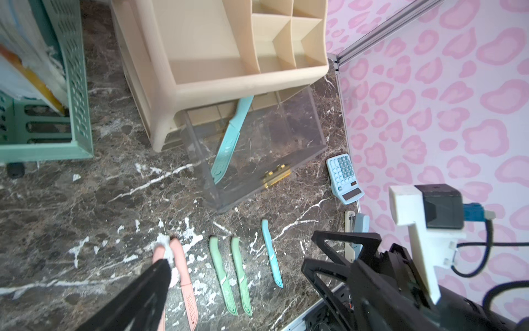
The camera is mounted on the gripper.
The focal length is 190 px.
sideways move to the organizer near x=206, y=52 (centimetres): left: 5.0
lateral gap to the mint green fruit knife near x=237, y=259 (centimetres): left: 4.5
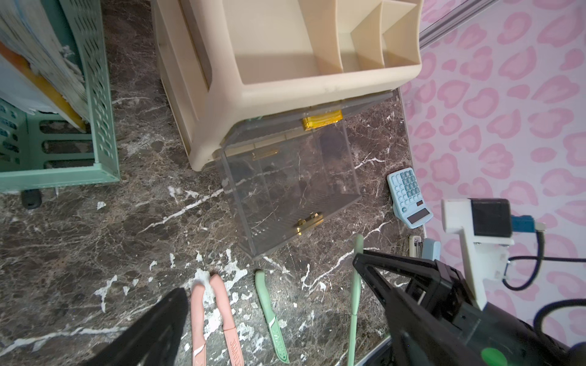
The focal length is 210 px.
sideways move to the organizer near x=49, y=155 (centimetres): left: 29.0
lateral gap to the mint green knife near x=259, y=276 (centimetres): left: 4.6
